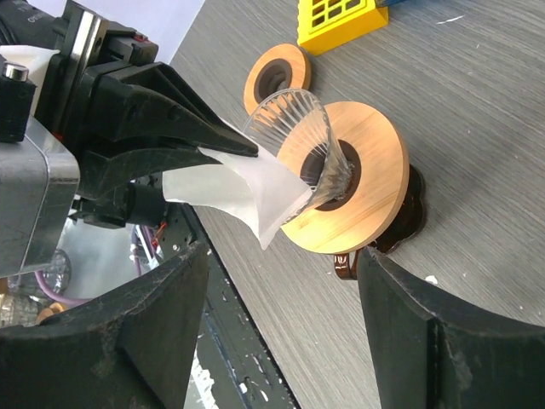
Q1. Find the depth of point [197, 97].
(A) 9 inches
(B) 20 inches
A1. (A)

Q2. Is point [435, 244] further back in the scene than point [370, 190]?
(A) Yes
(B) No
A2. (A)

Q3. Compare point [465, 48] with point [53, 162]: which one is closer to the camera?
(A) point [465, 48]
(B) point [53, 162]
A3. (B)

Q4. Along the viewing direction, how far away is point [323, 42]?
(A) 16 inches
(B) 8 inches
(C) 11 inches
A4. (A)

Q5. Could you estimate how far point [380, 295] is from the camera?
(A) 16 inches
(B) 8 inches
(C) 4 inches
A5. (C)

